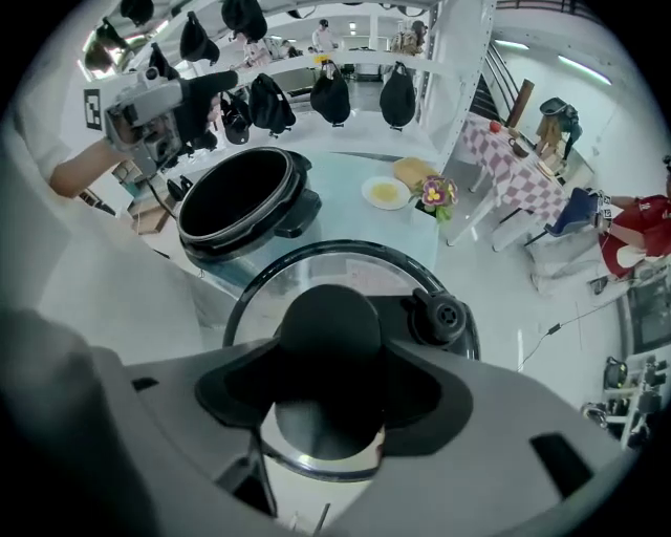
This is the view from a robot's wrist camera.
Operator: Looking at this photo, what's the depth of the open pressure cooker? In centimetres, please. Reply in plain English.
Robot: Maybe 30.5 cm.
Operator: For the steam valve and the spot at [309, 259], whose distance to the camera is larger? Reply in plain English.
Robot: It would be the spot at [309, 259].
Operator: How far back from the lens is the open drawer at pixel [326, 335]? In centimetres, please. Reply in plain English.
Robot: This photo doesn't show any open drawer.
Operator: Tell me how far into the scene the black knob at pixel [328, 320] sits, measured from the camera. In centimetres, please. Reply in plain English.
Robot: Roughly 9.6 cm.
